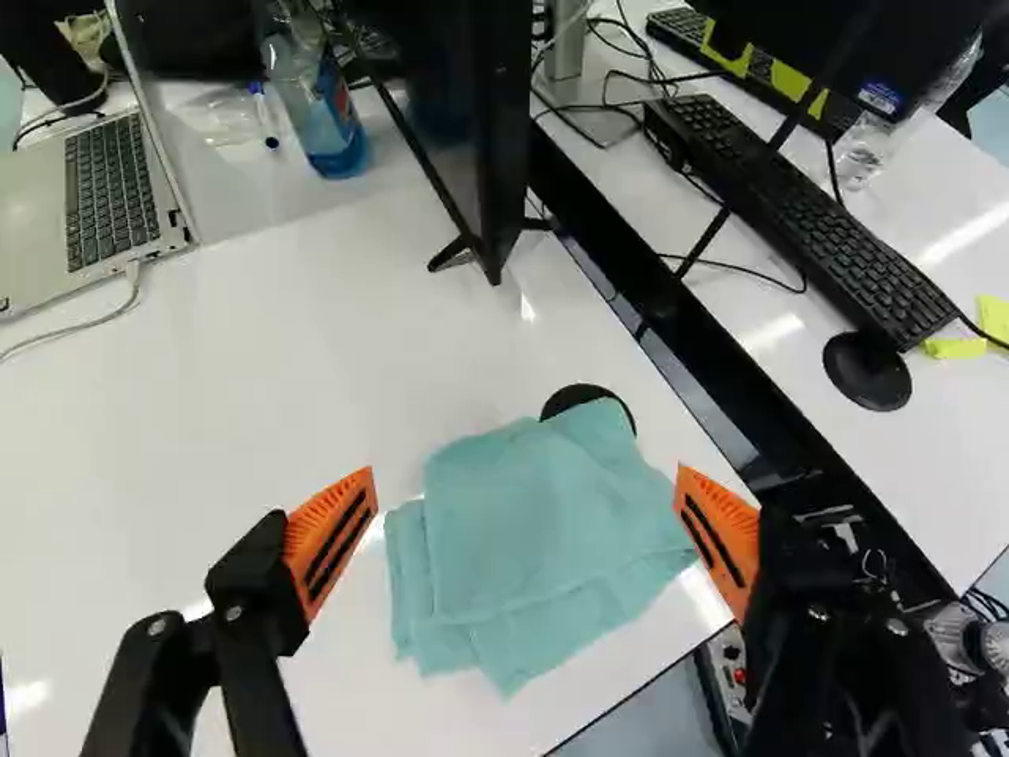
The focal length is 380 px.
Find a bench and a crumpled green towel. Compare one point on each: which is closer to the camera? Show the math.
Bench: at (237, 395), depth: about 35.5 cm
Crumpled green towel: at (535, 536), depth: about 27.9 cm
Compare the depths: 27.9 < 35.5
Answer: crumpled green towel
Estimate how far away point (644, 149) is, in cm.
50.9
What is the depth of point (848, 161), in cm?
45.2
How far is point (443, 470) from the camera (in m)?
0.304
